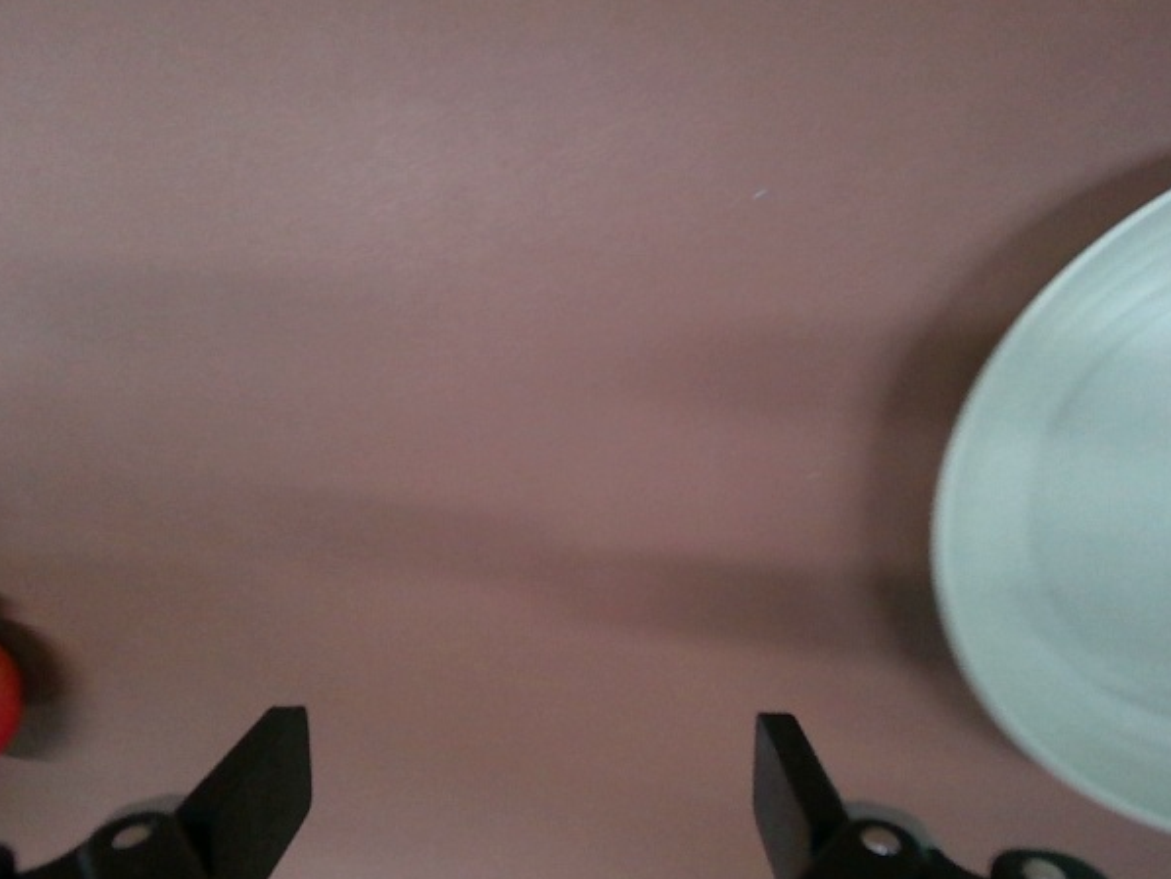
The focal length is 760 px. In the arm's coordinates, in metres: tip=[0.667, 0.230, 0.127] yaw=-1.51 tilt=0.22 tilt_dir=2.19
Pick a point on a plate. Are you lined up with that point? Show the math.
Plate: at (1074, 494)
Spot straight below the gripper: (620, 532)
Error right in the image ≈ 0.154 m
Error up in the image ≈ 0.023 m
Image right, in the arm's axes = (cos(yaw), sin(yaw)) = (cos(-1.51), sin(-1.51)) = (0.061, -0.998)
Image up, in the arm's axes = (-sin(yaw), cos(yaw)) = (0.998, 0.061)
Move = error right * image right + error up * image up = 0.154 * (0.061, -0.998) + 0.023 * (0.998, 0.061) = (0.032, -0.152) m
Goal = tip + move = (0.667, 0.230) + (0.032, -0.152) = (0.699, 0.078) m
Length of the move = sqrt(0.032^2 + (-0.152)^2) = 0.155 m
Lined up (within 0.02 m)? 0.155 >= 0.02, so no
